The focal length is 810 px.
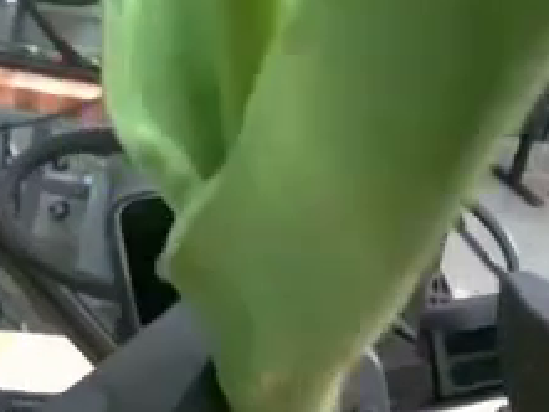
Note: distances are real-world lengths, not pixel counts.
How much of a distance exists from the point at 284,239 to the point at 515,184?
494.5 centimetres

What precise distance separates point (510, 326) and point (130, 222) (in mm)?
134

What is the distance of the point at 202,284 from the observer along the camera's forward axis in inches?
2.98

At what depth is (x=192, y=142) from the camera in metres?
0.073

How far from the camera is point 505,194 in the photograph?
15.023 feet

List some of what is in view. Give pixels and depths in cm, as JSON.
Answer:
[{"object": "broad leaf", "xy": [393, 110], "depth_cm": 5.7}]

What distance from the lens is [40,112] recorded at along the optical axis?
60.11 inches

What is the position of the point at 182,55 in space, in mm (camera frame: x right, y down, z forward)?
(-8, -13, 72)

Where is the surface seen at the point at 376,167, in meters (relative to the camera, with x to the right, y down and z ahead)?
(0.008, -0.003, 0.060)

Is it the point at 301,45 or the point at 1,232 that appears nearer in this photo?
the point at 301,45

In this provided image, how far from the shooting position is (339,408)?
0.188 m

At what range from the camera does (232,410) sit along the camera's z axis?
86mm

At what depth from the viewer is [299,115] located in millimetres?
60

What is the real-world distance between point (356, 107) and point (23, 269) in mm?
475

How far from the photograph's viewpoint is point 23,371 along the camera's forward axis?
66.1 cm
